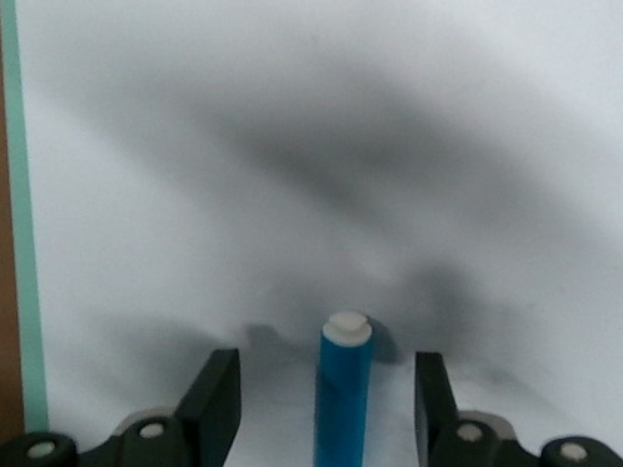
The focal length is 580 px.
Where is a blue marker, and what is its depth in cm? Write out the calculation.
Pixel: (343, 344)
Edge pixels: (317, 419), (364, 422)
Apparent size = sqrt((364 - 317)**2 + (422 - 419)**2) = 47 px
Physical size ~ 1.5 cm
Depth = focal length * physical size / apparent size = 580 * 1.5 / 47 = 18.5 cm
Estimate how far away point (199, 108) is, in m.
0.17
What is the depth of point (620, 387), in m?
0.19
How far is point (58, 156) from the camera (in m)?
0.17
